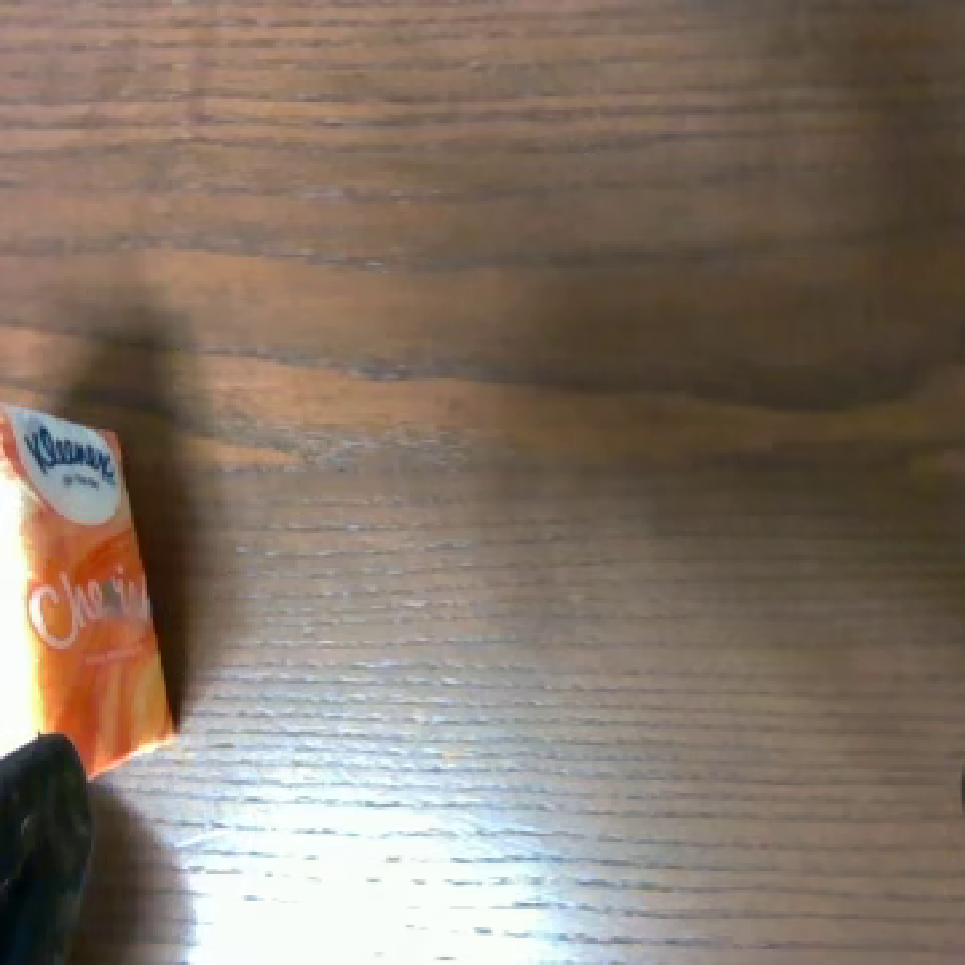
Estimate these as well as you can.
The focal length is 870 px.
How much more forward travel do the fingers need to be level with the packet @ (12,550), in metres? approx. 0.063 metres
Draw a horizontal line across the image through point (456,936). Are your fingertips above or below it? above
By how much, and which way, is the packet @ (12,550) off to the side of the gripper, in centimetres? left 8.9 centimetres
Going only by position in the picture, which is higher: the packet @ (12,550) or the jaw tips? the packet @ (12,550)
